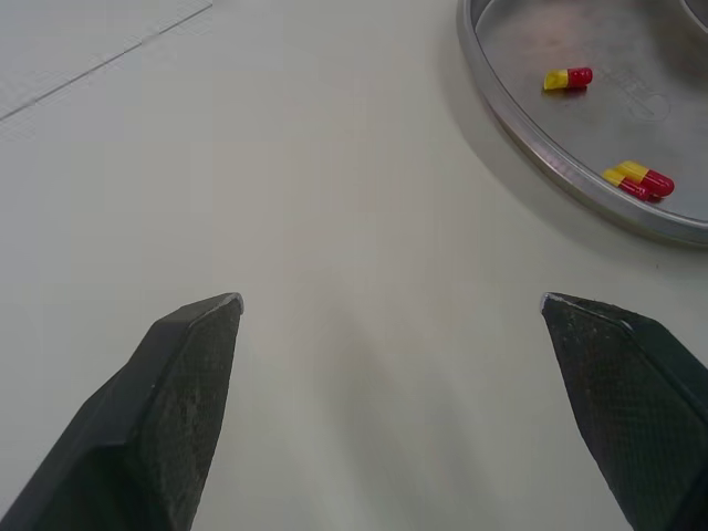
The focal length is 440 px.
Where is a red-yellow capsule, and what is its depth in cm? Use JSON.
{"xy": [611, 176], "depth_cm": 16.7}
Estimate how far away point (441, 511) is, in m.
0.13
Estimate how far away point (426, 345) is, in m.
0.15
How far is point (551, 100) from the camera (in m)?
0.19
